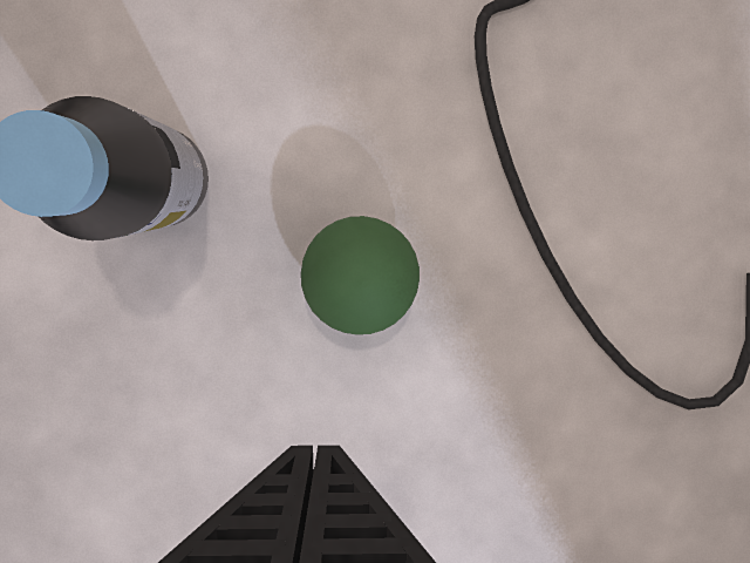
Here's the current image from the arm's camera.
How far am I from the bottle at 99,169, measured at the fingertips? 11.2 cm.
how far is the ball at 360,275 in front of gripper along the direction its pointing 13.6 cm.
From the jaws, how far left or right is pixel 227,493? 6.4 cm to the left.
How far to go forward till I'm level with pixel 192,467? 16.4 cm.
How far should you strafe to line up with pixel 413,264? 3.3 cm to the right.
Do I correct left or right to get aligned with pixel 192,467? Left.
